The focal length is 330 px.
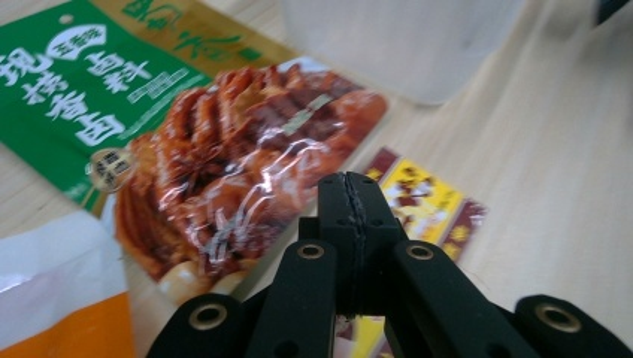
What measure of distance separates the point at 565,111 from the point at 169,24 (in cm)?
28.1

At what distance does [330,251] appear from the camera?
2.79 inches

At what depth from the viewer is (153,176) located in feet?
0.552

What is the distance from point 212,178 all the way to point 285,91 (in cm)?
7.4

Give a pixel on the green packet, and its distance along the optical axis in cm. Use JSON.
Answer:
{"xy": [81, 82], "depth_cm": 19.8}

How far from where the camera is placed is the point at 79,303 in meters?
0.137

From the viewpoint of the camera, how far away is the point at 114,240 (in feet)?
0.535

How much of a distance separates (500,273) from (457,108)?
0.352 feet

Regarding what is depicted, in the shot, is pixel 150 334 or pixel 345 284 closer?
pixel 345 284

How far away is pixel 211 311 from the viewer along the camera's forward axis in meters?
0.058

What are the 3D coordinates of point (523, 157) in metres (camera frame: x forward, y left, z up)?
(0.197, -0.127, 0.013)

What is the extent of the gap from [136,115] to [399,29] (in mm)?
154

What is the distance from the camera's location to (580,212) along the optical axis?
0.181 meters

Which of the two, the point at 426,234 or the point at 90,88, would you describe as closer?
the point at 426,234

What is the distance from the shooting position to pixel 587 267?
0.166 meters

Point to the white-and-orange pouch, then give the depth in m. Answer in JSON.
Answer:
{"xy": [58, 297], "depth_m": 0.141}

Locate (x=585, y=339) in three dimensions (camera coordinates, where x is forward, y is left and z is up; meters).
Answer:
(0.051, -0.042, -0.025)

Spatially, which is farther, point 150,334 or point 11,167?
point 11,167

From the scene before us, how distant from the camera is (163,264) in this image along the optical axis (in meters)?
0.151
